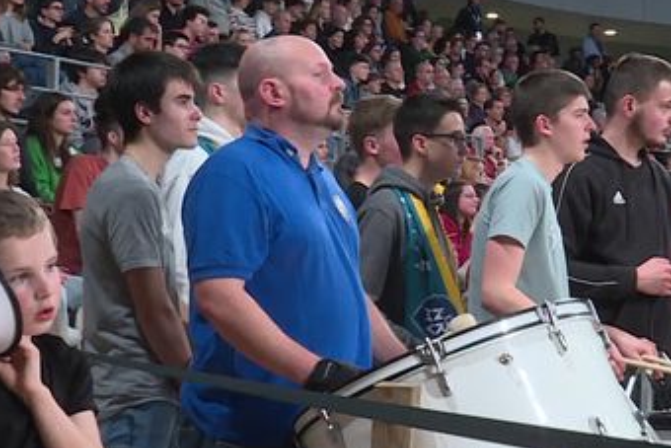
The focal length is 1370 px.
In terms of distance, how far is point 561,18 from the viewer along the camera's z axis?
2523 centimetres

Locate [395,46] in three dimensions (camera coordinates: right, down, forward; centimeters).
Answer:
(73, -216, 1666)

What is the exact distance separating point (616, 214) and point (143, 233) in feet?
4.72

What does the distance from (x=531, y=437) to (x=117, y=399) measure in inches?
54.1

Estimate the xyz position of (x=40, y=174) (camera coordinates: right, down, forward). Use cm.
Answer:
(-147, -25, 696)

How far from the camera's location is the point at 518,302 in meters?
3.52

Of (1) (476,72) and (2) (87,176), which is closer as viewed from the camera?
(2) (87,176)

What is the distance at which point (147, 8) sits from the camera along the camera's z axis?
33.0 ft

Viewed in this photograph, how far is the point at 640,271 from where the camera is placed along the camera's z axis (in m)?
3.82

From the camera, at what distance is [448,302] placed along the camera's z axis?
415cm

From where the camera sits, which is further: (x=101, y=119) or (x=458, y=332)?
(x=101, y=119)

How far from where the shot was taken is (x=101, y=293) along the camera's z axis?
344 cm

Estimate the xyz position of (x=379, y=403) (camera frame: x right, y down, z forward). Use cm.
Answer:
(8, 32, 245)

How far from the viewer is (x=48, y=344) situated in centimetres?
258

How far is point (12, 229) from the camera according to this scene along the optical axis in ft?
7.87

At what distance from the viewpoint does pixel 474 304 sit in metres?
3.79

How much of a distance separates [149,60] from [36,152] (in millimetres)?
3565

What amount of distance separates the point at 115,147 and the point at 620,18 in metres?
21.4

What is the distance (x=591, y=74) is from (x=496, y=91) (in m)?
4.17

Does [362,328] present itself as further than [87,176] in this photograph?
No

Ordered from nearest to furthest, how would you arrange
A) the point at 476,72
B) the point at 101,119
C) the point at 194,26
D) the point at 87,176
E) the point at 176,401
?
the point at 176,401, the point at 101,119, the point at 87,176, the point at 194,26, the point at 476,72

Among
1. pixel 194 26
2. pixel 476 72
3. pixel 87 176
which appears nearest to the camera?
pixel 87 176

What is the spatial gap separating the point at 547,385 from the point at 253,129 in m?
0.82
